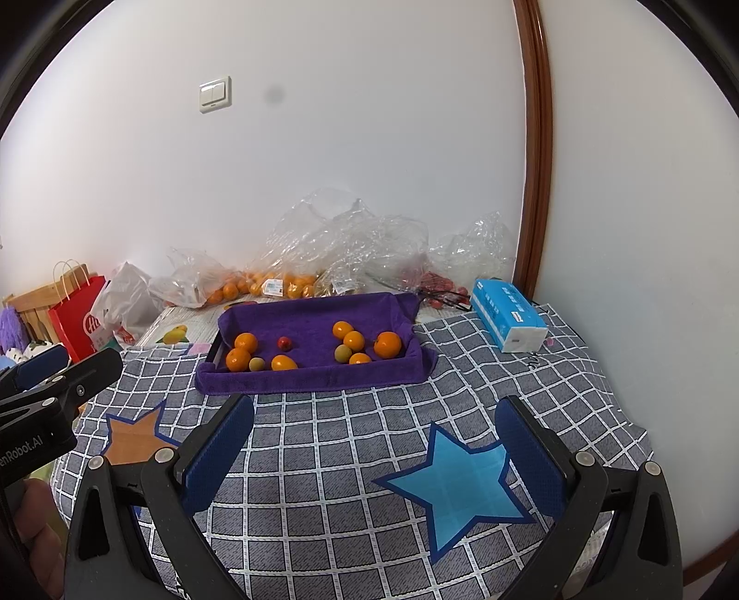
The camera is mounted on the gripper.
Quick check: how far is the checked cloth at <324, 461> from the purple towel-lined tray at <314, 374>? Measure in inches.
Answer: 4.9 inches
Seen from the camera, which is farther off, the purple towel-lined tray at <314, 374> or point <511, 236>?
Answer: Point <511, 236>
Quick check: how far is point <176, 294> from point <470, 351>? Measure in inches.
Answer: 23.2 inches
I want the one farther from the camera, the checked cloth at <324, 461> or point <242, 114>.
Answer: Point <242, 114>
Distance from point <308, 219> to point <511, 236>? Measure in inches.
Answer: 20.8 inches
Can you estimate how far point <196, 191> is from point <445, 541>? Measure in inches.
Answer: 32.8 inches
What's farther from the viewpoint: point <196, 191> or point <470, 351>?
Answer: Point <196, 191>
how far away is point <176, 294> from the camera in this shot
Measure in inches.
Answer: 19.7 inches
